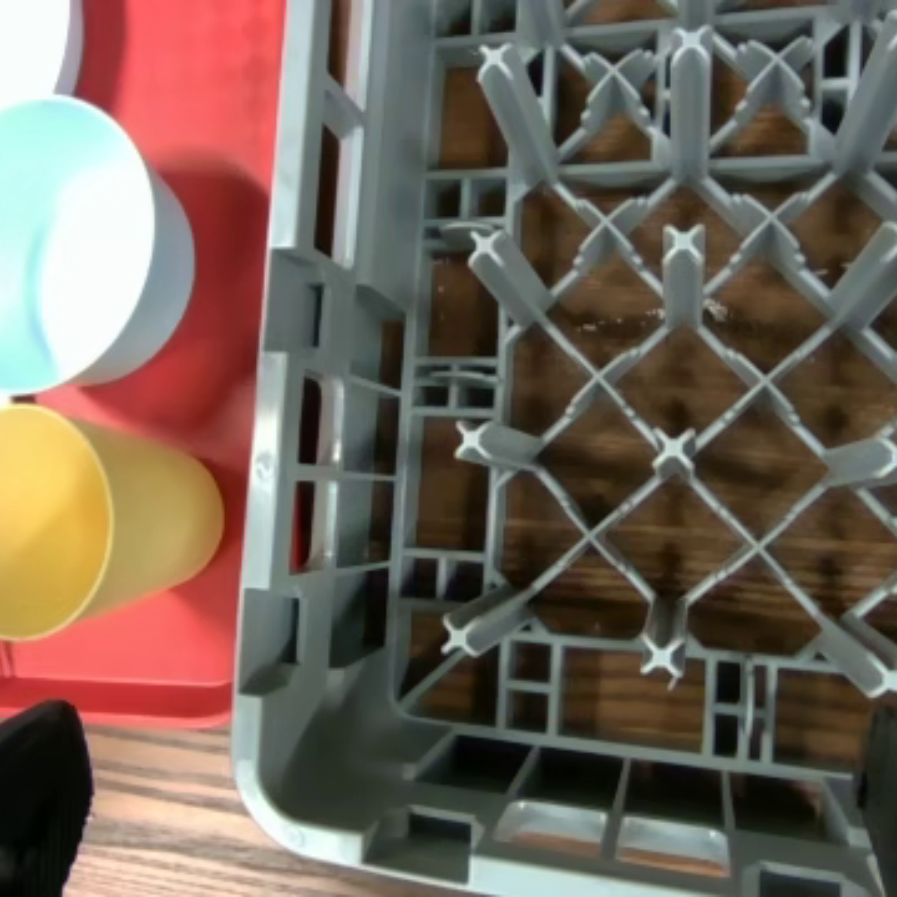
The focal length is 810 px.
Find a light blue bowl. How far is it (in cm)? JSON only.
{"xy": [51, 237], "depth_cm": 36.7}
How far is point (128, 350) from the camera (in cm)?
32.4
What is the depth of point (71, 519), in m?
0.316
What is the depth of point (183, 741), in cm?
34.1
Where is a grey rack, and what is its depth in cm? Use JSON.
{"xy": [489, 806], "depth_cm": 23.5}
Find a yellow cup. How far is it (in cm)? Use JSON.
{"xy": [73, 509], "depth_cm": 31.7}
